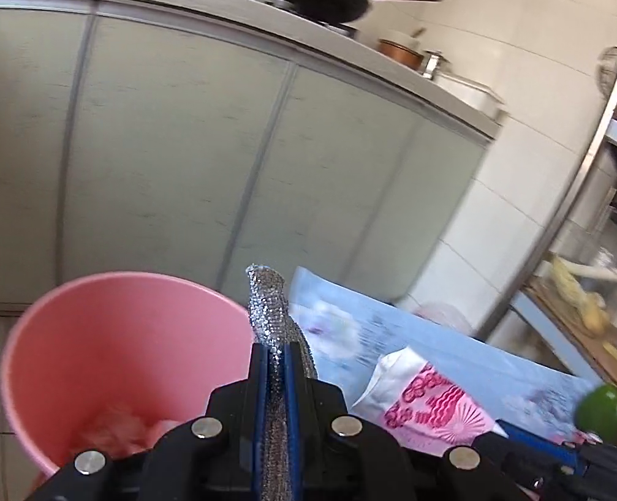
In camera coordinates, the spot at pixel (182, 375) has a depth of 37.1 centimetres.
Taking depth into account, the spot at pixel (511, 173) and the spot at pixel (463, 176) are 16.7 centimetres apart.
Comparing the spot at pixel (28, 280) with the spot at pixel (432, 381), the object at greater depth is the spot at pixel (28, 280).
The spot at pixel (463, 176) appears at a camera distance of 116.0 centimetres.
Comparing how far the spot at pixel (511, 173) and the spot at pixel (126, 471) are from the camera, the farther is the spot at pixel (511, 173).
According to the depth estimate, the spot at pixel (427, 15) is 130.2 centimetres from the camera.
